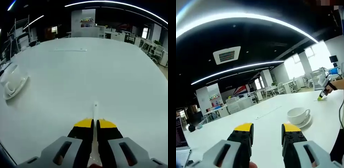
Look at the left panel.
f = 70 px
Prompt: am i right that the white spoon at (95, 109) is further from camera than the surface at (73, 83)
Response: No.

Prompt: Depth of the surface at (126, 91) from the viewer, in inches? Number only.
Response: 6.5

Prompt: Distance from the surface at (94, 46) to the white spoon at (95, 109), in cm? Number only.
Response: 43.1

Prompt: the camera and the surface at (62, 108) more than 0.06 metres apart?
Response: Yes.

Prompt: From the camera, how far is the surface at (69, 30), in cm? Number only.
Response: 433.9

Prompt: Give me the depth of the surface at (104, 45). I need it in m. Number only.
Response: 0.476

